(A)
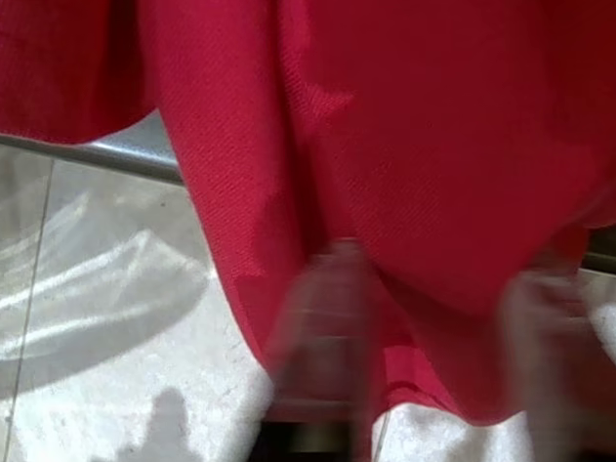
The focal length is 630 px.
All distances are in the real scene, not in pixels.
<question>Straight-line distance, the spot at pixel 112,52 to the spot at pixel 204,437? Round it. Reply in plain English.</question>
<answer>That's roughly 48 cm.</answer>
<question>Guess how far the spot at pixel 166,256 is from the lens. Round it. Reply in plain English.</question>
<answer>Estimated at 55 cm.</answer>
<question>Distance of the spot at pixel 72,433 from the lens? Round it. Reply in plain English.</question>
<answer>58 cm or so.</answer>
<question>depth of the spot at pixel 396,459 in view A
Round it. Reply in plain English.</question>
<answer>48 cm, roughly.</answer>
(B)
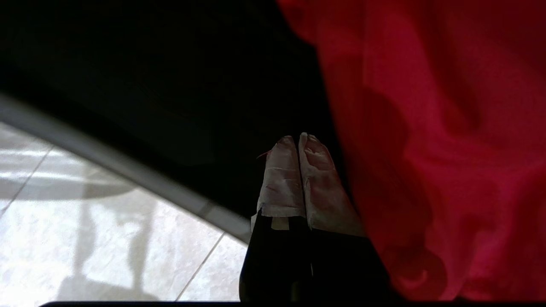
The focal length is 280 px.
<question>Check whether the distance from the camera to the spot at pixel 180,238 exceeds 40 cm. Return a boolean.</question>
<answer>true</answer>
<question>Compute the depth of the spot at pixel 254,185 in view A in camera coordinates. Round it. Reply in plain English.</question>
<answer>Estimated at 12 cm.</answer>
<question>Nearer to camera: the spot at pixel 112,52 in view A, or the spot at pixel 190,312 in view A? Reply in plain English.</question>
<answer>The spot at pixel 112,52 in view A is the nearer one.</answer>
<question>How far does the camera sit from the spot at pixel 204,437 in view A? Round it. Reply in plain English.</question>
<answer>54 cm, roughly.</answer>
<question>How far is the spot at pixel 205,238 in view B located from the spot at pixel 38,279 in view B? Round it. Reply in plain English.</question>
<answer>About 31 cm, straight-line.</answer>
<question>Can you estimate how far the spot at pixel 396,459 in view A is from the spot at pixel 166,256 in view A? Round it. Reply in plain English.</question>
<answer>roughly 25 cm</answer>
